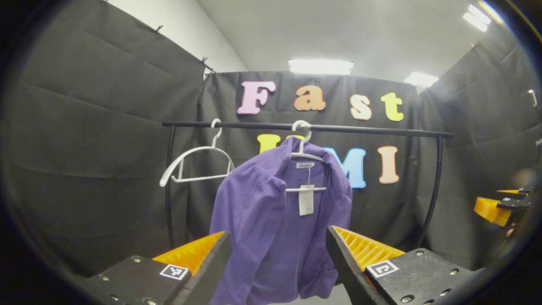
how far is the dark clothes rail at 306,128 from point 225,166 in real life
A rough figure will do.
I'd say 90cm.
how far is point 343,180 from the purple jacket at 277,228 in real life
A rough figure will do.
I'd say 25cm.
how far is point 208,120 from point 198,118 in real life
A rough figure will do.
I'd say 10cm.
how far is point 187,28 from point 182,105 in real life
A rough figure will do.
I'd say 125cm.
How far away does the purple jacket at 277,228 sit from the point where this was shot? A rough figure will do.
Estimated at 36cm.
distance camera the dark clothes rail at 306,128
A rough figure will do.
That's 49cm.
